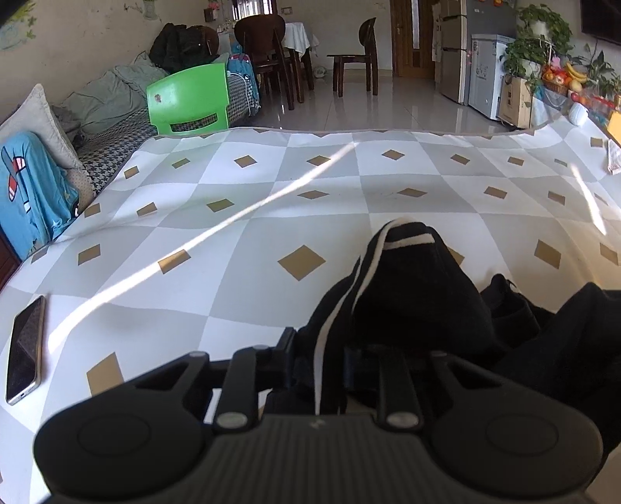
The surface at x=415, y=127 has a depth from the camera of 1.63m.
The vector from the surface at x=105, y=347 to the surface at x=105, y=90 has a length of 1.47m.
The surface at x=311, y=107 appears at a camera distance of 2.08m.
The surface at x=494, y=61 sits 1.43m from the camera.
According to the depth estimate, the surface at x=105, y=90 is 0.94m from the camera.
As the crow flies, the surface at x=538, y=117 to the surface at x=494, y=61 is 0.60m.
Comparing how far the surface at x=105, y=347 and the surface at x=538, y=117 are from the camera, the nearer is the surface at x=105, y=347.
